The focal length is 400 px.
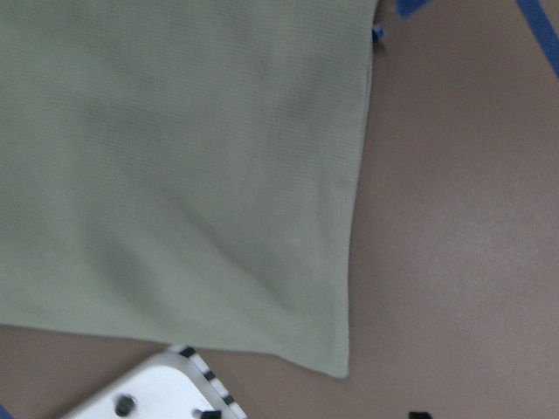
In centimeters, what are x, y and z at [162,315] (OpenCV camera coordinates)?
(-6.9, 6.3, 23.7)

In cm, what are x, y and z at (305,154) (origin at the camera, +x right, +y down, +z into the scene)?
(1.3, -2.9, 21.8)

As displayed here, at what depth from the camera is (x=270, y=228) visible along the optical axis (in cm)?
22.3

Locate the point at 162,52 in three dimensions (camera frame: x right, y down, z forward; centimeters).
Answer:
(-6.1, -8.1, 21.0)

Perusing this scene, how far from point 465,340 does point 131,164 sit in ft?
0.71

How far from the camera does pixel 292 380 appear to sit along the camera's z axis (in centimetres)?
24.6

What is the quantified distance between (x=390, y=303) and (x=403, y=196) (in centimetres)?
6.3

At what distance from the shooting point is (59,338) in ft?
0.81

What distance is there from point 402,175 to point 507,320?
0.11 m

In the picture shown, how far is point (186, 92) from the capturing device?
0.699ft

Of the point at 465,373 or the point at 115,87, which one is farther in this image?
the point at 465,373

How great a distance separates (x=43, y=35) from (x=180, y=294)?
15.8 cm

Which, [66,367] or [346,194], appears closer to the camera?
[346,194]

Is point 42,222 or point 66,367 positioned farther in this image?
point 66,367

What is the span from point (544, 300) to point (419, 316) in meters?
0.07

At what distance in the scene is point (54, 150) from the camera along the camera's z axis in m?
0.22

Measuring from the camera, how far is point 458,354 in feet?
0.79

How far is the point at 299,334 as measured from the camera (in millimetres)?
237

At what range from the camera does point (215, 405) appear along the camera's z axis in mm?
248

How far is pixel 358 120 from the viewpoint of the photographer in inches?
8.44

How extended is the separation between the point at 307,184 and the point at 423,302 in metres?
0.10
